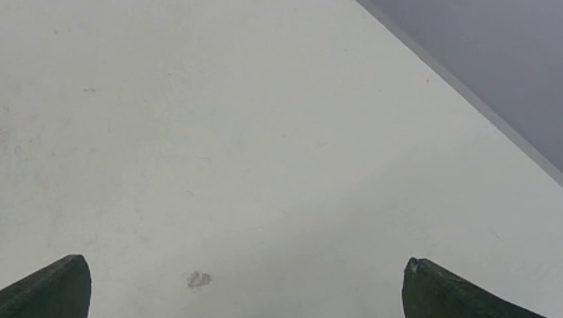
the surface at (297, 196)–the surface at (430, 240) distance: 68 mm
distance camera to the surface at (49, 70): 326 mm
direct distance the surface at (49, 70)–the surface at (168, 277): 163 mm
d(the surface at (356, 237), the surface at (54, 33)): 236 mm
